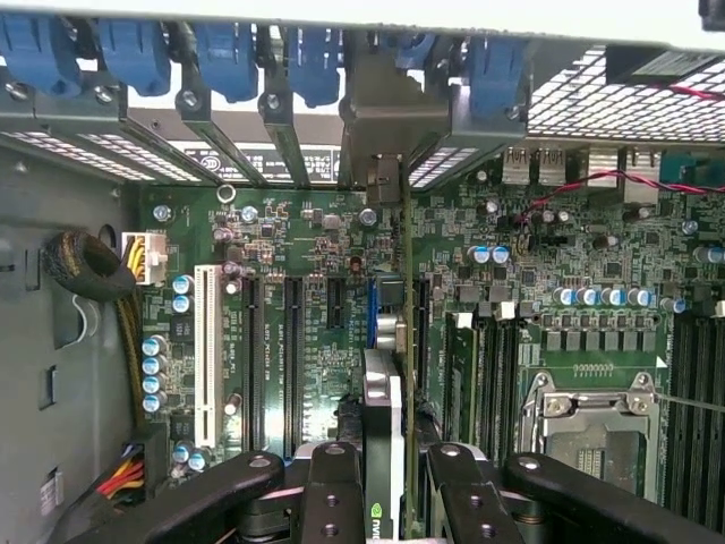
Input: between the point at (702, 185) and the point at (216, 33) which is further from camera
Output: point at (702, 185)
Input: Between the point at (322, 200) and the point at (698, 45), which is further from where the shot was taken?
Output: point at (322, 200)
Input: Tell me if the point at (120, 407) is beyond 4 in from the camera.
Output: Yes
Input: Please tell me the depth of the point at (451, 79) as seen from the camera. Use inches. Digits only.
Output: 4.4
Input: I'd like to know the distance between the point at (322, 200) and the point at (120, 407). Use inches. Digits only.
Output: 5.4
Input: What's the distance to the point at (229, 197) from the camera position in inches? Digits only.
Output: 8.5
